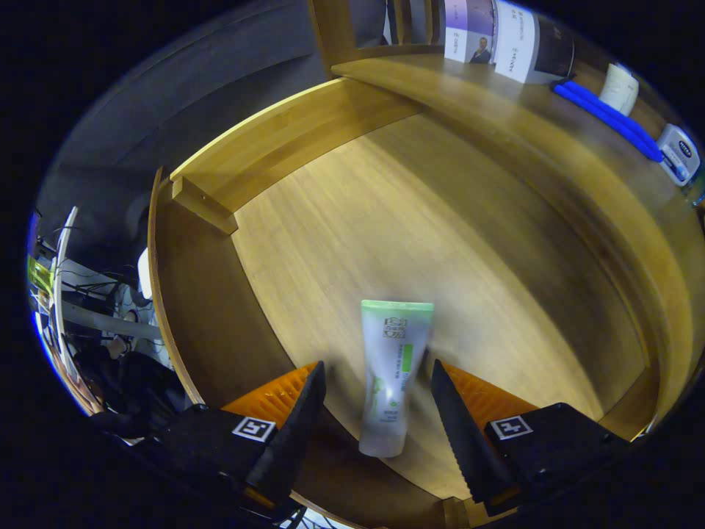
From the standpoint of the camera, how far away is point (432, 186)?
21.9 cm

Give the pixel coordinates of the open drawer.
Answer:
(318,242)

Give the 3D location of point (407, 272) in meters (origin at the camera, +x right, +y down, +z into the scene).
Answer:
(0.045, 0.008, 0.196)

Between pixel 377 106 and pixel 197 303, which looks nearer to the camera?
pixel 197 303

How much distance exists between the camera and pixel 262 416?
0.078m

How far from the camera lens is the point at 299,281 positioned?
21.4 centimetres

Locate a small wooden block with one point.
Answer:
[203, 206]

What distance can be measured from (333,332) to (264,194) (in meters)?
0.195

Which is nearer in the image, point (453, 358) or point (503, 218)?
point (453, 358)

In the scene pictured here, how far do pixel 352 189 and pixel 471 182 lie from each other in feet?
0.403

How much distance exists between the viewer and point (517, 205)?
195mm

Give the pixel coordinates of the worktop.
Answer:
[493, 103]

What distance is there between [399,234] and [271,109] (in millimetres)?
190

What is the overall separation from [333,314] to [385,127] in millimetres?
267

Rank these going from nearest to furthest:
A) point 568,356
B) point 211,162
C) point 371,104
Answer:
point 568,356 < point 211,162 < point 371,104

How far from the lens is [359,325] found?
0.189m

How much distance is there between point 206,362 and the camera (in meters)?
0.111

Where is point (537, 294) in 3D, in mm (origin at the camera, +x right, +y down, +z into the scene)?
(160, 29, 163)

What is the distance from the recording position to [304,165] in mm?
264

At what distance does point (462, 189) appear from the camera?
21.3cm
